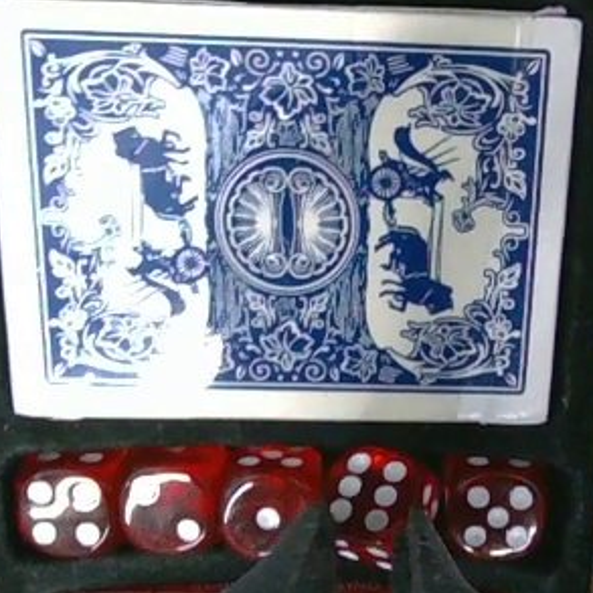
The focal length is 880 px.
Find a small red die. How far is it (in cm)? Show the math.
Pixel: (274, 474)
Edges: (221, 498), (312, 505)
Size in pixels = sqrt((312 - 221)^2 + (505 - 498)^2) = 91 px
True size ≈ 1.6 cm
Distance = focal length * true size / size in pixels = 880 * 1.6 / 91 = 15.5 cm
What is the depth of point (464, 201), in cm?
13.8
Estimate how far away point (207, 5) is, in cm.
12.8
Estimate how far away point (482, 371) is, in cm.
14.7
